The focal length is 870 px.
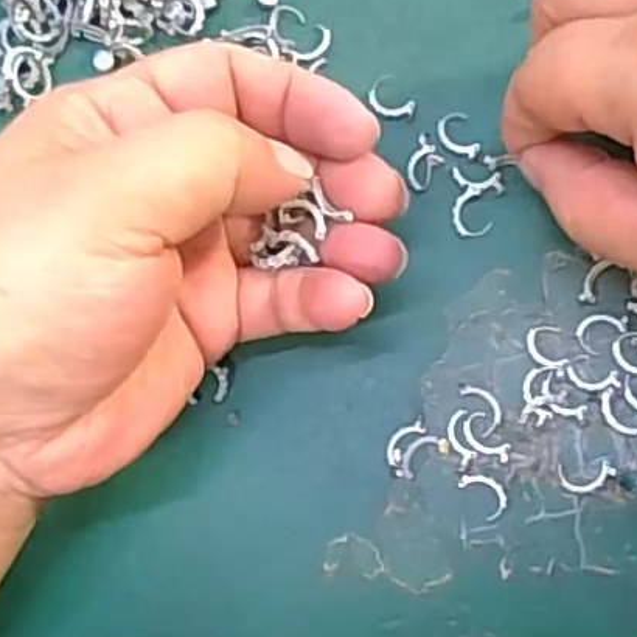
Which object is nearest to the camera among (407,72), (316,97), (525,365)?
(316,97)

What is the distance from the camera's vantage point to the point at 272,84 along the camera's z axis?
0.679 ft

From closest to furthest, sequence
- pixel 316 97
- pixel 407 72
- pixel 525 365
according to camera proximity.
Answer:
pixel 316 97, pixel 525 365, pixel 407 72

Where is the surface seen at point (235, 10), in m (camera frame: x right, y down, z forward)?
(-0.024, -0.089, 0.261)

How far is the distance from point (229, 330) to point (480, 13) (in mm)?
118

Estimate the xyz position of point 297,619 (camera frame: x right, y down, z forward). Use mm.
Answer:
(-5, 78, 224)

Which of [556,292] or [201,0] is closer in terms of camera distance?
[556,292]

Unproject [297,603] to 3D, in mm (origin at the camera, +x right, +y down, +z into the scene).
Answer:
(-5, 74, 225)

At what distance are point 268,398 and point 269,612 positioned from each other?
0.056m

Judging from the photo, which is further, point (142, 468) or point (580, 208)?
point (142, 468)

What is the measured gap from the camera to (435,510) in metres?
0.224

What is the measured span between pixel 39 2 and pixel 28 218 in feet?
0.423

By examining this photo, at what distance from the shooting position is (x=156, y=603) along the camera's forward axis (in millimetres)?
230

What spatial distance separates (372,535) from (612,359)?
0.079m

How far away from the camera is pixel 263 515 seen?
0.760ft

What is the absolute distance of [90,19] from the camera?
0.260 meters

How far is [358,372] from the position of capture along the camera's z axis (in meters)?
0.237

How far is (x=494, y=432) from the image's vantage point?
22.5cm

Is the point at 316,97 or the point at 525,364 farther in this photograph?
the point at 525,364

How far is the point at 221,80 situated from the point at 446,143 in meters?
0.069

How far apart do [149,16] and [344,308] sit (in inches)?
4.62

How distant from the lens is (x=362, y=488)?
229 mm

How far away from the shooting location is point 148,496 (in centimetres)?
23.7
